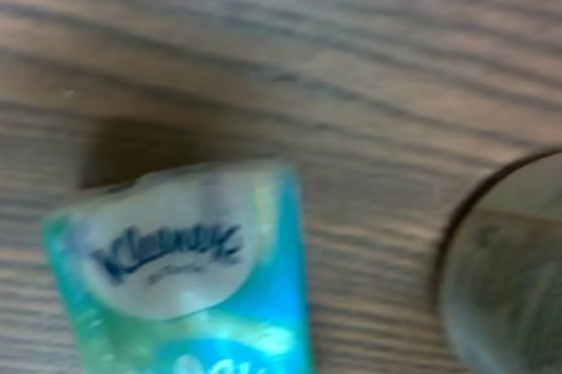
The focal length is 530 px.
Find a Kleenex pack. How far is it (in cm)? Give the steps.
Position in the image: (194, 343)
Edge pixels: (82, 356), (308, 310)
Span in the image = √((308 − 82)² + (356 − 310)²) = 231 px
Real span ≈ 4.7 cm
Depth = focal length × real span / span in the image = 530 × 4.7 / 231 = 10.8 cm
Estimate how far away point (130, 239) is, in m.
0.099
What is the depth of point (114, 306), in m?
0.102
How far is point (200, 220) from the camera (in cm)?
9.8
